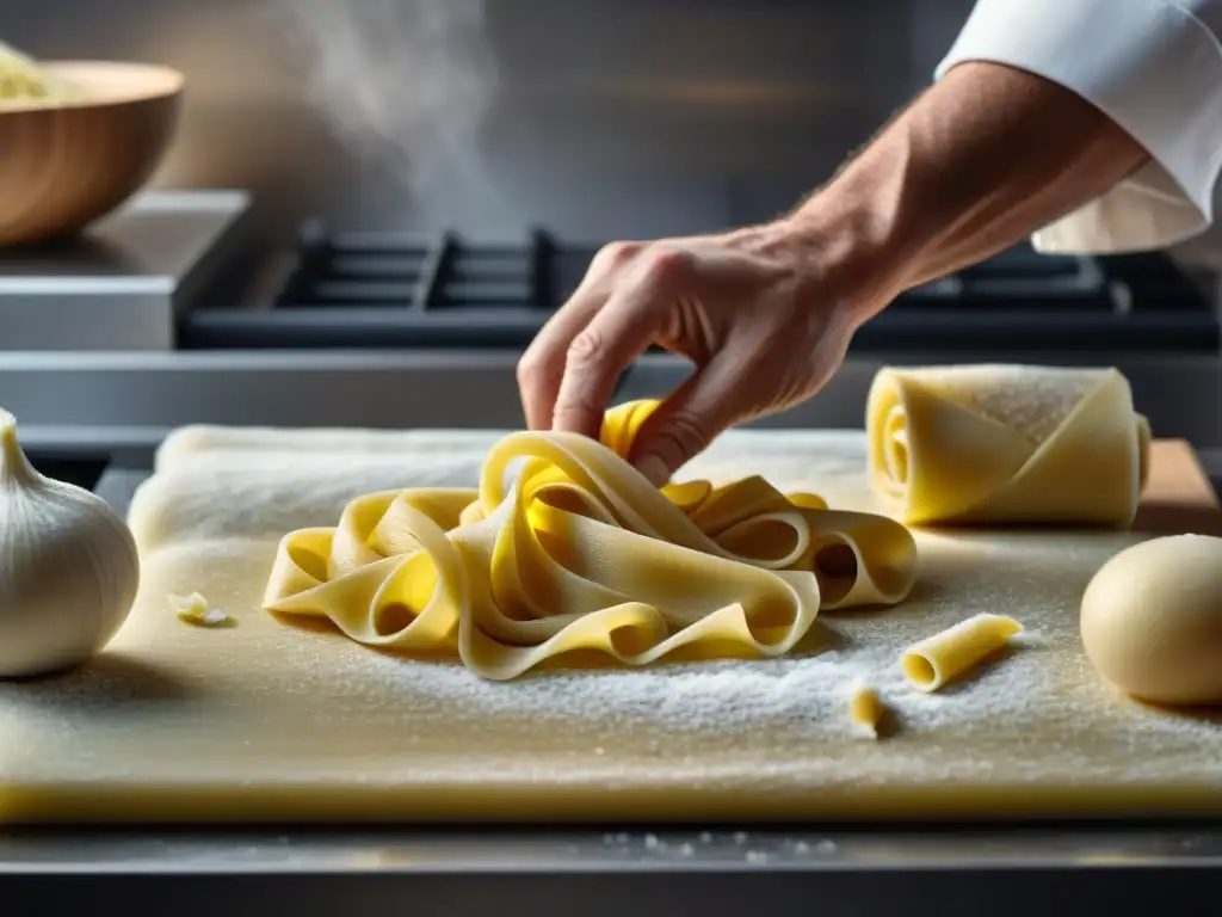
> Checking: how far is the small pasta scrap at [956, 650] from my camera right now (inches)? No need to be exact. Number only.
41
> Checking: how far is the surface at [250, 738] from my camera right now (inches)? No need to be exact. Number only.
39
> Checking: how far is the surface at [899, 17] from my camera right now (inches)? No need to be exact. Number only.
61
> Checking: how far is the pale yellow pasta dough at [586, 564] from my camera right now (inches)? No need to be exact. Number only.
42
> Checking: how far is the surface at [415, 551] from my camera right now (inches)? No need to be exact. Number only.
43
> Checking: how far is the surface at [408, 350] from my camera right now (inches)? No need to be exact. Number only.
53
